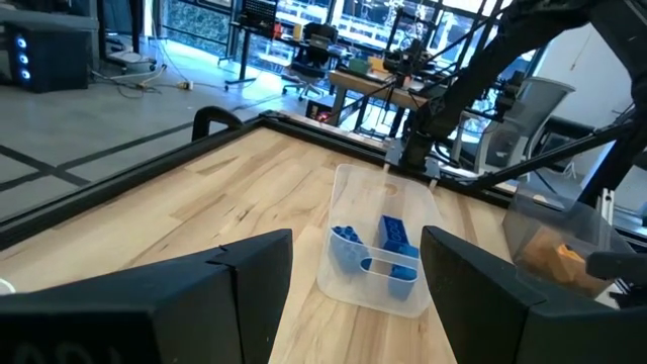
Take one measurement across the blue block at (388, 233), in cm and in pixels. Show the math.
Real span ~ 4.0 cm
Edges: (378, 236), (404, 229)
Apparent span = sqrt((404 - 378)**2 + (236 - 229)**2) = 27 px
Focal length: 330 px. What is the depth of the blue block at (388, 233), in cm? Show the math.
Depth = focal length * real span / apparent span = 330 * 4.0 / 27 = 48.9 cm
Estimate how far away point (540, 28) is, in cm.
46.8
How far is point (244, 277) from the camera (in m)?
0.069
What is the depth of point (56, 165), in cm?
184.5
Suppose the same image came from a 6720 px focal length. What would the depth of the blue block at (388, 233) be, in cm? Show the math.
Depth = focal length * real span / apparent span = 6720 * 4.0 / 27 = 995.6 cm
